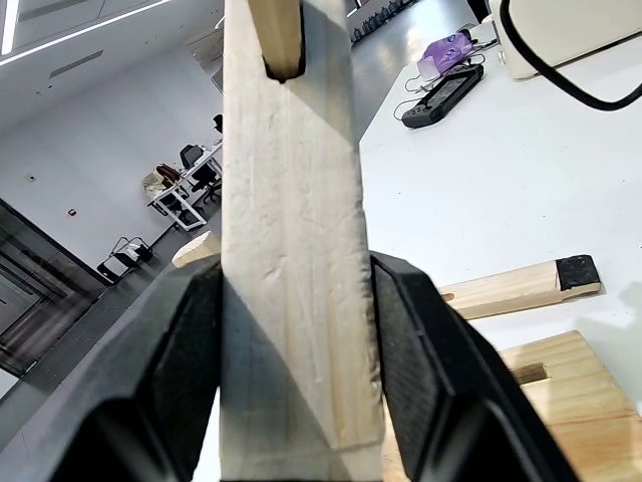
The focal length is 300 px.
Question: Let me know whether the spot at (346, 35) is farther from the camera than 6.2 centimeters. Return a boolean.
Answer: True

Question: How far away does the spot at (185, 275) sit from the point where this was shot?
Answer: 7.0 centimeters.

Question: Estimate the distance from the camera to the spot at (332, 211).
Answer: 8.2 centimeters.

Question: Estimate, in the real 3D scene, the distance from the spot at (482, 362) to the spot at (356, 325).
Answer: 2.8 centimeters.

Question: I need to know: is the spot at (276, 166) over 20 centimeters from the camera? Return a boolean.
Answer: False

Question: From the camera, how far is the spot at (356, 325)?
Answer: 7.5 centimeters.

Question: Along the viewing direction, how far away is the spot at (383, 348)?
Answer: 7.5 centimeters.

